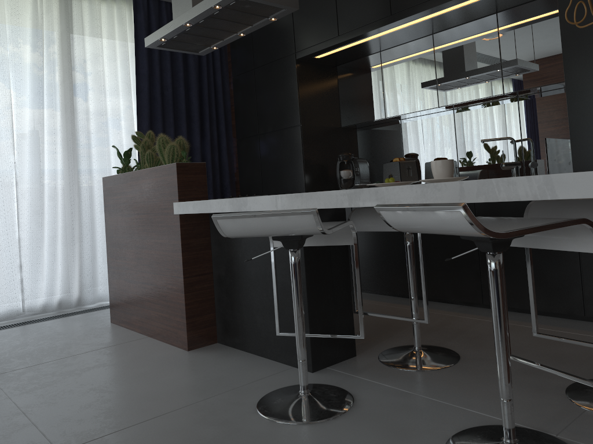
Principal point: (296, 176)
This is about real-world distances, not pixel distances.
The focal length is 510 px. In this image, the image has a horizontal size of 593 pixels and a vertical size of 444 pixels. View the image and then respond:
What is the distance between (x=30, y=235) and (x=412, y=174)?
9.39 feet

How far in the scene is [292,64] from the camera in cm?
424

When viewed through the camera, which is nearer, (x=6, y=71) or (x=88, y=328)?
(x=88, y=328)

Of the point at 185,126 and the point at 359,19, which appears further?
the point at 185,126

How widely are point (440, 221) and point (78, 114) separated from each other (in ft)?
11.7

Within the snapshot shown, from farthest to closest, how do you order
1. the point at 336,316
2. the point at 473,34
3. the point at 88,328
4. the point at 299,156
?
the point at 299,156, the point at 473,34, the point at 88,328, the point at 336,316

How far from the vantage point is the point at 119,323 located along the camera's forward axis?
3.26m

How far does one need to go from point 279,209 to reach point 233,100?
313cm

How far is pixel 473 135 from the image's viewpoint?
3757 mm

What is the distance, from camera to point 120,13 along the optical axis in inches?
170

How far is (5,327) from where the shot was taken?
3.48m

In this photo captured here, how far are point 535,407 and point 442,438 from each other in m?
0.39

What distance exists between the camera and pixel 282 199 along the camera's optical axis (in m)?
1.95

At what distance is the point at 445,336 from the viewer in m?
2.54

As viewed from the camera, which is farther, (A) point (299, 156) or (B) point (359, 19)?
(A) point (299, 156)

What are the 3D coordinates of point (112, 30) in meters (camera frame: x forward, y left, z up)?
(4.26, 1.54, 1.22)

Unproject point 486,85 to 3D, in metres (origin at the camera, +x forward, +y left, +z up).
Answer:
(3.46, -1.29, 0.62)

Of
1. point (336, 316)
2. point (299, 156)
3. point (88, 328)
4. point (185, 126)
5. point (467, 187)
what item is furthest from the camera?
point (185, 126)

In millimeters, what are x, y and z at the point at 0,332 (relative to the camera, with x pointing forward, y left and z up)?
(3314, 1919, -1014)

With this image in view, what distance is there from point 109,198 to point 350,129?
7.16 feet

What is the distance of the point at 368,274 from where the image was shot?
3.68m

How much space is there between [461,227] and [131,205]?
2317mm

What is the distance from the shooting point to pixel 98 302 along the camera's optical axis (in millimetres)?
4135
